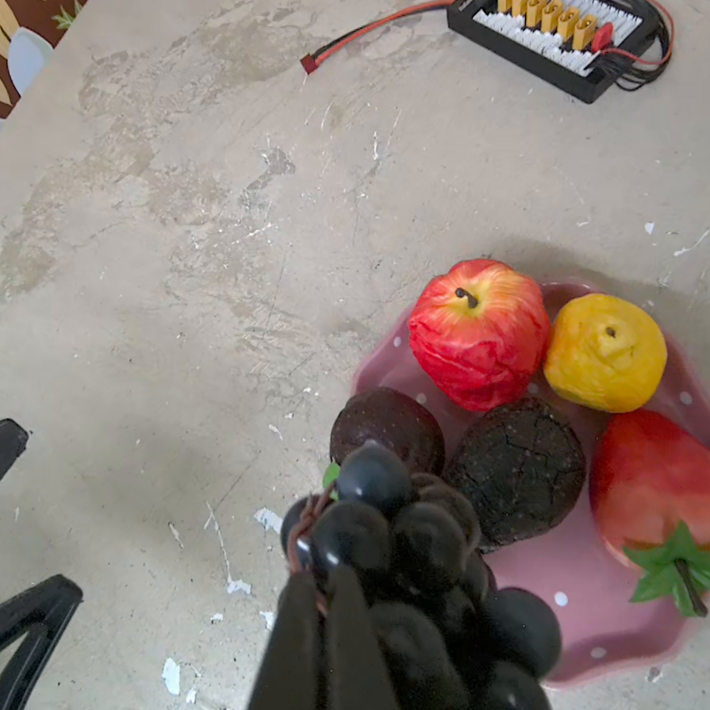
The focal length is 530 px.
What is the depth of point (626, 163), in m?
0.355
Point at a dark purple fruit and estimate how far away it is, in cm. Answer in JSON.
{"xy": [381, 414], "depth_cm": 27.2}
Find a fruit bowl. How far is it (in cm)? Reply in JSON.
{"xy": [619, 635], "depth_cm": 25.0}
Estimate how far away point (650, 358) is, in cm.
25.7
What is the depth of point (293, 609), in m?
0.083
